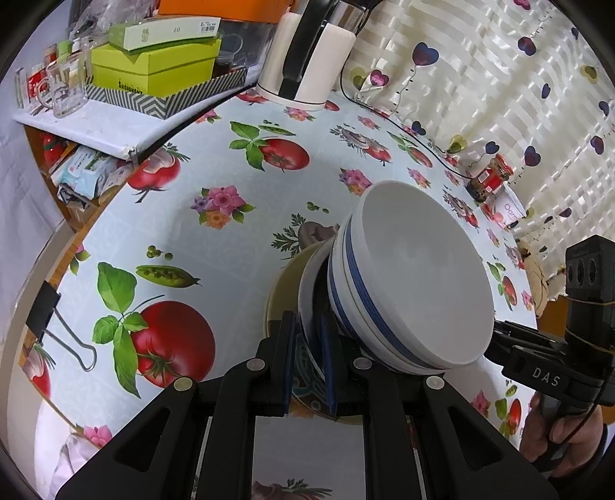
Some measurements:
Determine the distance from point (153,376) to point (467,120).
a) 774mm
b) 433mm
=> a
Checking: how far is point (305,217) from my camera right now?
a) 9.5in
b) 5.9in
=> a
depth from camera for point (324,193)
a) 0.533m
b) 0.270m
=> b
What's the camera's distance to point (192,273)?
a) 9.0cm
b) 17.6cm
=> b
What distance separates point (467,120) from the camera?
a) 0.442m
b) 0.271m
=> a
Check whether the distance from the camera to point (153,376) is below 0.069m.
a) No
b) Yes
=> a
